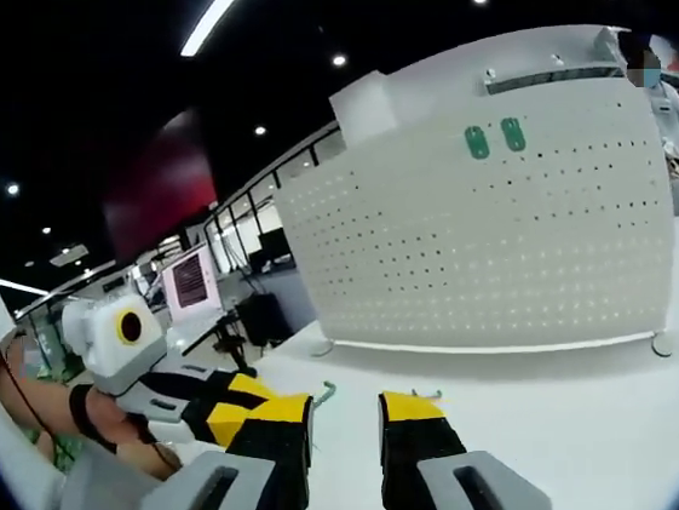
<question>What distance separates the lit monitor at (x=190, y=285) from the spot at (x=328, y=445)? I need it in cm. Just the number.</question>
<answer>74.1</answer>
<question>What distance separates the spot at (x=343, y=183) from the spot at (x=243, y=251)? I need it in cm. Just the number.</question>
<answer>573.6</answer>
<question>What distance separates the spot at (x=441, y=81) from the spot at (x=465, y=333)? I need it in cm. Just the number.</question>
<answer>280.5</answer>
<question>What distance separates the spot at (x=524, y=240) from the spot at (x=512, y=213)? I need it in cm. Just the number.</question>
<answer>3.9</answer>
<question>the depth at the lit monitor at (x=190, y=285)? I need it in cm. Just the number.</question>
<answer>78.8</answer>
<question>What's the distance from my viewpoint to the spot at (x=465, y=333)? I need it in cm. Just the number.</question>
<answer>36.5</answer>
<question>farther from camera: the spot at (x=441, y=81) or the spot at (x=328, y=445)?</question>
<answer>spot at (x=441, y=81)</answer>
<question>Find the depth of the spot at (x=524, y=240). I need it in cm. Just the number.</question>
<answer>27.2</answer>
